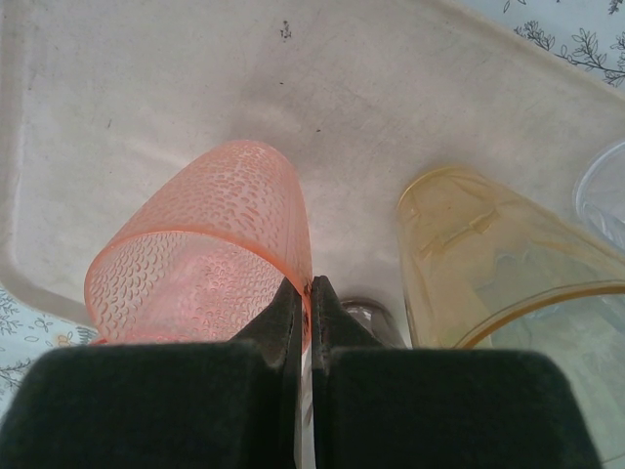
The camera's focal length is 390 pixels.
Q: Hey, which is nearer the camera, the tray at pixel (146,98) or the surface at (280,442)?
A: The surface at (280,442), it seems.
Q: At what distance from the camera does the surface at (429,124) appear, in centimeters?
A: 21.2 cm.
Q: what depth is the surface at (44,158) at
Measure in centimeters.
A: Maybe 22.5 cm.
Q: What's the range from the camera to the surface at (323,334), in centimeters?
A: It's about 8.6 cm away.
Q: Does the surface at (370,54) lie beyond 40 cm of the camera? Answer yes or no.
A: no
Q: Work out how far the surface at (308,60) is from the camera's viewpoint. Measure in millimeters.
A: Estimated at 198 mm.
